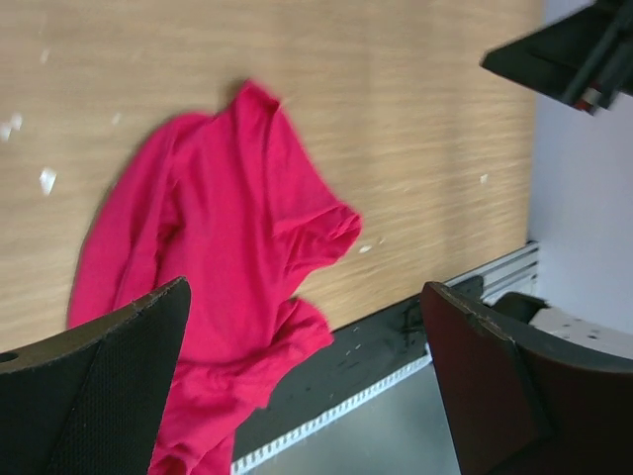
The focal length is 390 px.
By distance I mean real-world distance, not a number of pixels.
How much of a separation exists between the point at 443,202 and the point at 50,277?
19.44 inches

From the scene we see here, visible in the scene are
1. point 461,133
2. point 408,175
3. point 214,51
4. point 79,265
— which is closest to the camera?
point 79,265

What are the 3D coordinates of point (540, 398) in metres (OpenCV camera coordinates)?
(0.043, 0.030, 0.074)

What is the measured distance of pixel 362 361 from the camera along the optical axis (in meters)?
0.531

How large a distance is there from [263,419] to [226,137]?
315 millimetres

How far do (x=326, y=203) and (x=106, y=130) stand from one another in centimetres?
21.3

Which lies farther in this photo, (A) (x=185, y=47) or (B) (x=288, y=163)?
(B) (x=288, y=163)

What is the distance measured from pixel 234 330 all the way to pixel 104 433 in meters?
0.299

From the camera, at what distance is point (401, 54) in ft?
1.567

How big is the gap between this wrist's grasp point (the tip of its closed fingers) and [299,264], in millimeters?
275

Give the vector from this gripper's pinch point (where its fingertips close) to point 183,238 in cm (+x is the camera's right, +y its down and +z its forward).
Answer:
(-11.0, -1.9, 17.9)

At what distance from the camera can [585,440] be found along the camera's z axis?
0.208 ft

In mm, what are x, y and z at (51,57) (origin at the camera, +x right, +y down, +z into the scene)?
(-193, -132, 278)

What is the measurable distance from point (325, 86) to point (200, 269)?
0.777ft

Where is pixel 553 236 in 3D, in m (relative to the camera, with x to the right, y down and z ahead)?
(0.472, -0.007, 0.770)

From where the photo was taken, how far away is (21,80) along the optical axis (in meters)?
0.270

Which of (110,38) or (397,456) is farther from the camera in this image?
(397,456)

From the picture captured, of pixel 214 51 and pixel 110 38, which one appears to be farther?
pixel 214 51

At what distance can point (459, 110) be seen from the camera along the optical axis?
564 millimetres

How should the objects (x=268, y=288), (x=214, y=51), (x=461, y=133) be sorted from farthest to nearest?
(x=461, y=133) > (x=268, y=288) > (x=214, y=51)

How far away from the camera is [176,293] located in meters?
0.132

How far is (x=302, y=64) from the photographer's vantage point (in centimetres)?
39.9

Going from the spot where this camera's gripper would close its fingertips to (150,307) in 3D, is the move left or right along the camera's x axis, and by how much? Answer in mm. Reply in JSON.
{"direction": "left", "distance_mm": 45}

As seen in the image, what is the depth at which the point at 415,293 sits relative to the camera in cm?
57.8

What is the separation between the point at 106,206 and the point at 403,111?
0.363m

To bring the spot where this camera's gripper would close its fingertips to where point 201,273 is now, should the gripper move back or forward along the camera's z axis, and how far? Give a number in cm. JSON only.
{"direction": "forward", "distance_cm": 19.6}

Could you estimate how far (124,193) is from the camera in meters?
0.313
